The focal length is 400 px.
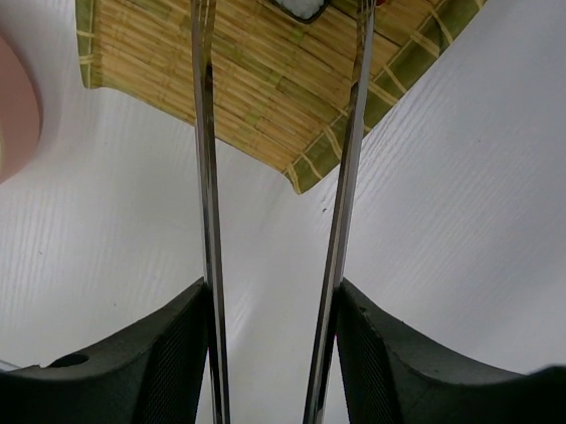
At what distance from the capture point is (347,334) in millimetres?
110

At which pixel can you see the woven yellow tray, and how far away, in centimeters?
(261,77), 19.4 centimeters

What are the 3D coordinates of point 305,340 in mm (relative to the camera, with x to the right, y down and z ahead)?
(17, 102, 308)

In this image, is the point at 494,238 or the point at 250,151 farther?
the point at 494,238

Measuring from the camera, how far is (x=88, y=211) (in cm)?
27.0

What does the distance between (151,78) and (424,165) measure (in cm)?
15.5

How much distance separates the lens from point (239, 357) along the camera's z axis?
0.327 m

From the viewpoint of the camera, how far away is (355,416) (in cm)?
9.7

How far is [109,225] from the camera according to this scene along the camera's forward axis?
0.898 feet

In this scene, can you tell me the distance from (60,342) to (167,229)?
0.575 ft

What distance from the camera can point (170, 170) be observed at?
0.247m

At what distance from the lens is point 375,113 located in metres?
0.184

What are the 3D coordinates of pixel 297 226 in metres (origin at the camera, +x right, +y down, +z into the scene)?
(0.009, 0.010, 0.257)

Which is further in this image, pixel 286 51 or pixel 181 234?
pixel 181 234

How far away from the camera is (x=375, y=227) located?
0.251 m

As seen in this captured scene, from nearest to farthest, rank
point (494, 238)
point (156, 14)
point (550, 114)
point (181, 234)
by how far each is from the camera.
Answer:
point (156, 14) → point (550, 114) → point (494, 238) → point (181, 234)

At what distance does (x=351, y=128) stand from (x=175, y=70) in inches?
3.55

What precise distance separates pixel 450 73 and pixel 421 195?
0.070 m
